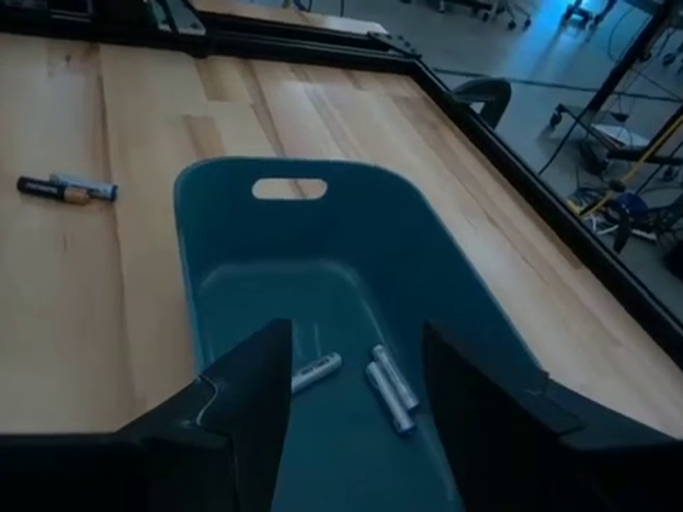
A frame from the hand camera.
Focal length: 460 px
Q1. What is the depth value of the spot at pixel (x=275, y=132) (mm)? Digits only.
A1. 431

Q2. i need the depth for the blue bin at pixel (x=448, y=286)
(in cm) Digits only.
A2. 25.5

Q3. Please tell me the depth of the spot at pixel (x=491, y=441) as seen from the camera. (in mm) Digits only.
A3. 75

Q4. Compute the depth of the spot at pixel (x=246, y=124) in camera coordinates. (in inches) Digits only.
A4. 16.9

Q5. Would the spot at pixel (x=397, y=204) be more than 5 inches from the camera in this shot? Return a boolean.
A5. true

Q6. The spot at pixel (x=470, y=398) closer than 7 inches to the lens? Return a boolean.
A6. true

